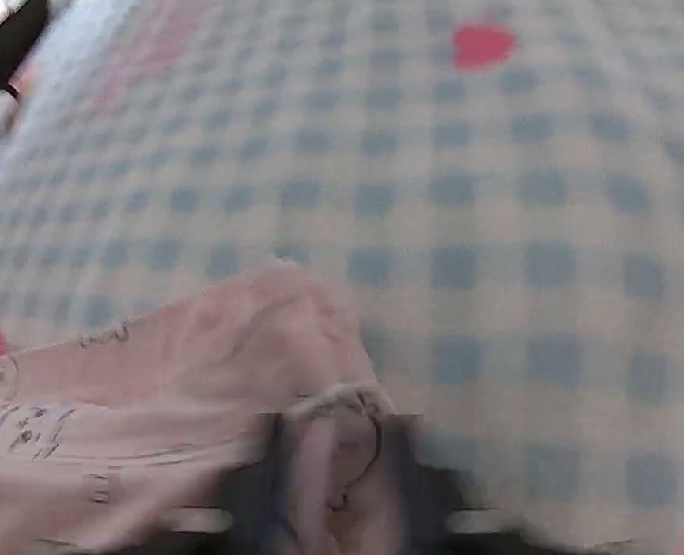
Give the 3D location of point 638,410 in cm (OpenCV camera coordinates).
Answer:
(7.9, 3.4, 10.8)

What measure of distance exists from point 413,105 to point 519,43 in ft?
0.205

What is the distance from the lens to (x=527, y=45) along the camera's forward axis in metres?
0.189

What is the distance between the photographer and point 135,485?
0.133 meters

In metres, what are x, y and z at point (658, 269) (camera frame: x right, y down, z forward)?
(0.096, -0.004, 0.124)

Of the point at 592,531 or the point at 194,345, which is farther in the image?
the point at 194,345

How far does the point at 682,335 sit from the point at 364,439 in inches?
3.73

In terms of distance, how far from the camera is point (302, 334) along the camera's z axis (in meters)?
0.146

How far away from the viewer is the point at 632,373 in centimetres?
11.3

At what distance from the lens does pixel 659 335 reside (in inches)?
4.54

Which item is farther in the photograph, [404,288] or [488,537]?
[404,288]

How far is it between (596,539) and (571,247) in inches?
3.36

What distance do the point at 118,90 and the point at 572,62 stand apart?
0.280 meters

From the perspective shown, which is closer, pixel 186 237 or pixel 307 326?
pixel 307 326

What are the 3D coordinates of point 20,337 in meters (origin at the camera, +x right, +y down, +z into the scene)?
(-0.159, 0.028, 0.202)

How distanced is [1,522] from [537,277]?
21.2 cm

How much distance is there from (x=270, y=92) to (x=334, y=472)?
183mm

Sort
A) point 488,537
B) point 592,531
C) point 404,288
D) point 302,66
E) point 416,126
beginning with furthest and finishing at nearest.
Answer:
point 302,66, point 416,126, point 404,288, point 592,531, point 488,537

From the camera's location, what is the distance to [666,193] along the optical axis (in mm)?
135

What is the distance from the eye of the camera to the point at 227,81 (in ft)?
0.810

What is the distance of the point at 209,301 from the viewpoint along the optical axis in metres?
0.167

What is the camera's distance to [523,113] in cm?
17.0

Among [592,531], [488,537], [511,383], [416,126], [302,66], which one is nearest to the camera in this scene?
[488,537]
